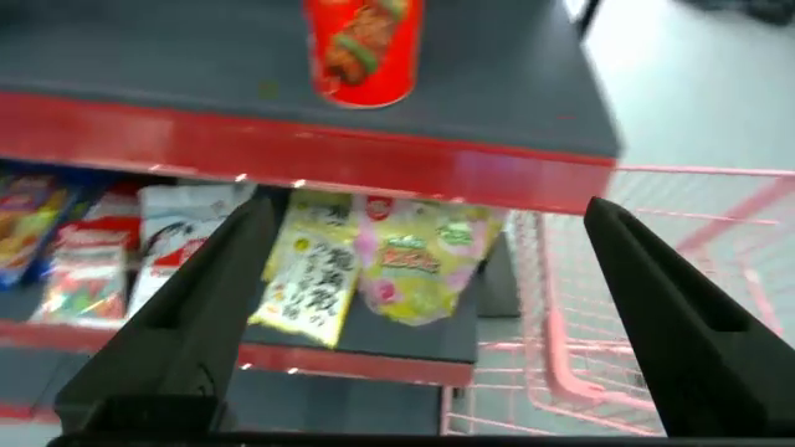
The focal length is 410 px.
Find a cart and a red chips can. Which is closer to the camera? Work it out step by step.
Cart: at (559, 384), depth ~ 36.6 cm
Red chips can: at (363, 30), depth ~ 21.0 cm
Depths: 21.0 < 36.6
Answer: red chips can
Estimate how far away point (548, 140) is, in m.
0.243
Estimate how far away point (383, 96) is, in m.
0.243
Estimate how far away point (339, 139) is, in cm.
24.4
